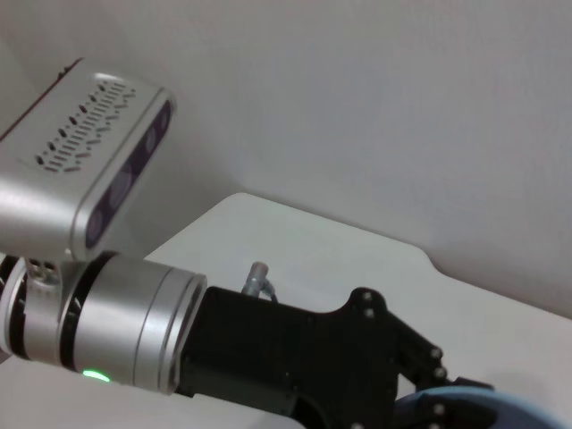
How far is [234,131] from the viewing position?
70.9 centimetres

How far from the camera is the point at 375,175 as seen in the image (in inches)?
22.02

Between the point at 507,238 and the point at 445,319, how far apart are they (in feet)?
0.31

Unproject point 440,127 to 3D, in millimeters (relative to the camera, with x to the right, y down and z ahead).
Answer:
(123, -74, 452)

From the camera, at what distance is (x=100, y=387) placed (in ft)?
1.90

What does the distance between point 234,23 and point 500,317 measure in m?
0.39

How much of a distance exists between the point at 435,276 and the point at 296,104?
0.757 ft

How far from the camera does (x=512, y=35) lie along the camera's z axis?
13.85 inches

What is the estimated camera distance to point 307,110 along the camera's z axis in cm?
56.9

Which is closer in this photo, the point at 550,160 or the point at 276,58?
the point at 550,160

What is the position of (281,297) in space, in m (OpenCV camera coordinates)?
(-0.011, 0.090, 0.598)

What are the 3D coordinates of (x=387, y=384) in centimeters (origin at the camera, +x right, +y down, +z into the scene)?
(4.5, 8.0, 25.8)

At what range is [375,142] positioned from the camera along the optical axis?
0.52 m

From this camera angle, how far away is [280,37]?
520 mm

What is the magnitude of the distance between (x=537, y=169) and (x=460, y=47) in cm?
11.0

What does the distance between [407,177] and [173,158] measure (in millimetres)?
497

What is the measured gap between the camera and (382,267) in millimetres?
581

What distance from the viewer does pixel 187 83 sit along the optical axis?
71.2 centimetres

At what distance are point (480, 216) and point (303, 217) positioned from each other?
0.27 metres

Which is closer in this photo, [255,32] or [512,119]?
[512,119]

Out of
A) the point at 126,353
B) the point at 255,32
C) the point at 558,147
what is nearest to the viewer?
the point at 126,353

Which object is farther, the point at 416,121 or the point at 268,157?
the point at 268,157

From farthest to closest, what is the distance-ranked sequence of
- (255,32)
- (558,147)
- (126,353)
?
(255,32)
(558,147)
(126,353)
